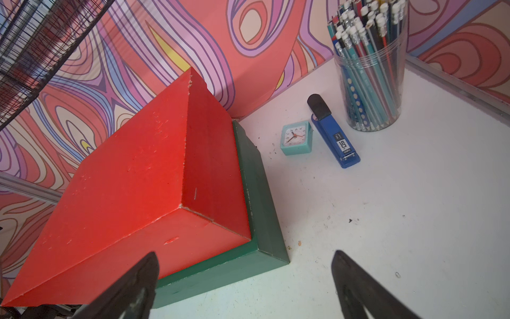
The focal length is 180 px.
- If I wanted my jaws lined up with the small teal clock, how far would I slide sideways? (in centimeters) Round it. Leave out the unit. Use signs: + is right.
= 11
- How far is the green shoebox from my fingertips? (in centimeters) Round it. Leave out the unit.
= 15
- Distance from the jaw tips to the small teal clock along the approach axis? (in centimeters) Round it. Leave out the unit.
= 32
